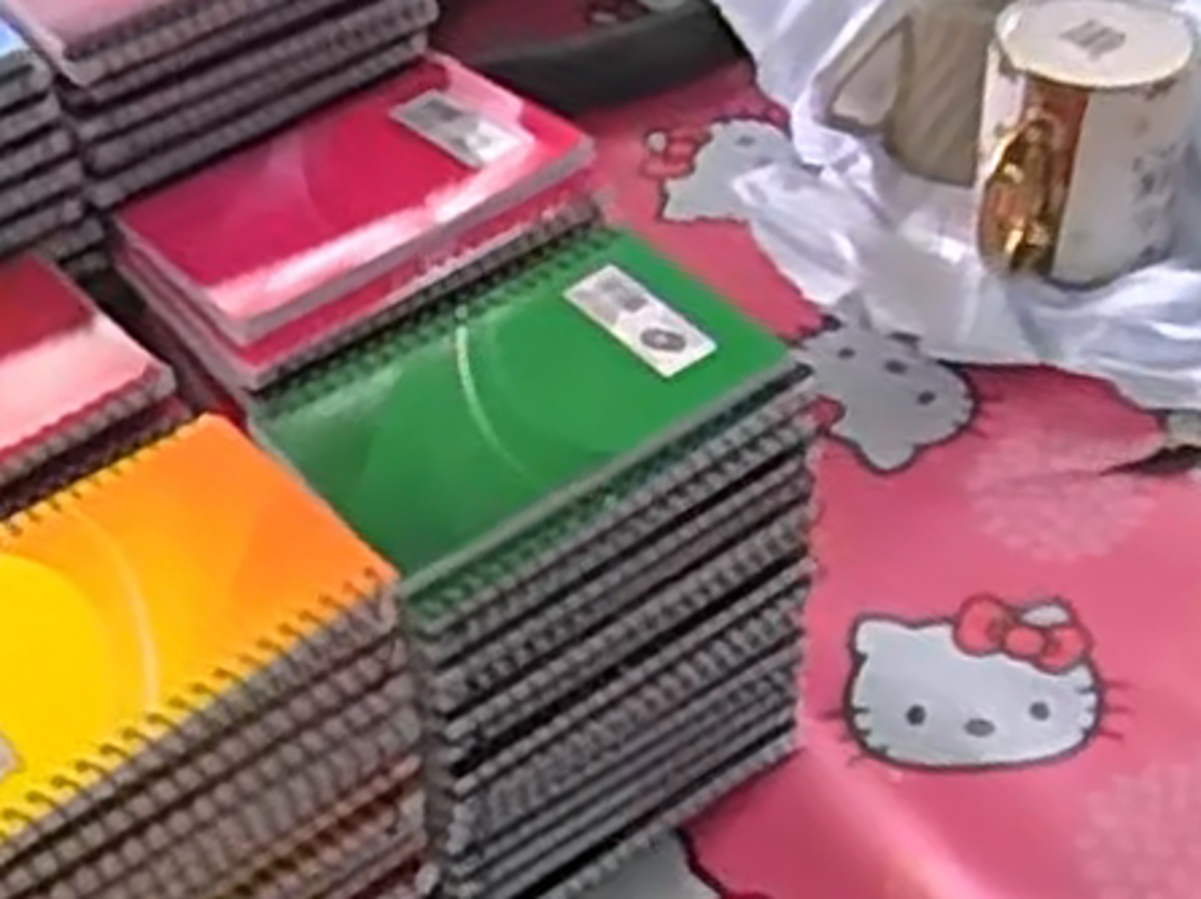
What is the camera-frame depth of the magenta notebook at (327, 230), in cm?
63.3
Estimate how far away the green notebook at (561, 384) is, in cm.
55.7
